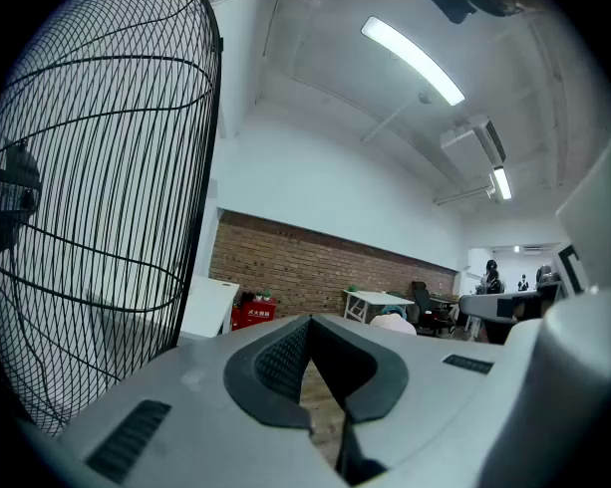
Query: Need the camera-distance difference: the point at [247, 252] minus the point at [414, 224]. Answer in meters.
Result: -0.61 meters
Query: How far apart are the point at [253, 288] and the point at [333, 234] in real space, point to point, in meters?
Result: 1.10 meters
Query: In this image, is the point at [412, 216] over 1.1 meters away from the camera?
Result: yes
